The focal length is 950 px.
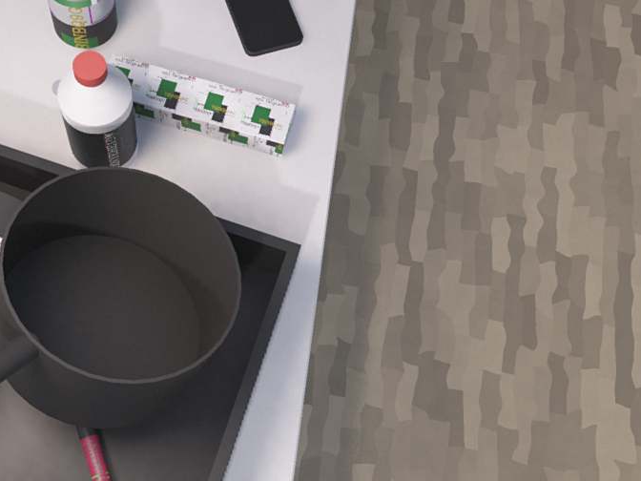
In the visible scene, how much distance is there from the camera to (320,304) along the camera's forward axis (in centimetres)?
160.3

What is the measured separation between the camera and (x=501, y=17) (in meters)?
1.85

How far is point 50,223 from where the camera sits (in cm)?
85.3

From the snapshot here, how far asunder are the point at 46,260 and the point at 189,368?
0.689 ft

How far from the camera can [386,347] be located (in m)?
1.59

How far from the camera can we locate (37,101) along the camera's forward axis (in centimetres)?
100.3

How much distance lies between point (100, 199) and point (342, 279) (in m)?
0.81

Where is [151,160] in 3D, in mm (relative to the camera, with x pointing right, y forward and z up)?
(-178, 995, 84)

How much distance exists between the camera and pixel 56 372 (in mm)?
732

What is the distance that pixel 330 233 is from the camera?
165.1 cm

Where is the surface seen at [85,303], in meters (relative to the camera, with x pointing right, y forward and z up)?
(-0.216, 0.869, -0.058)

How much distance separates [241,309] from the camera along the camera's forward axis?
0.95m

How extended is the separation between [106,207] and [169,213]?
0.06 meters

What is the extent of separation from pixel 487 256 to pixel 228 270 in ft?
3.01

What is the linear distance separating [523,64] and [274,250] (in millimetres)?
1069

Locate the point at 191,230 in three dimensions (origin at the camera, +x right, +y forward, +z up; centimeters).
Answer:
(-11.8, 86.5, 0.9)

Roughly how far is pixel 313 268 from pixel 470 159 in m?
0.83

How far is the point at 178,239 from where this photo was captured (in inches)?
34.81
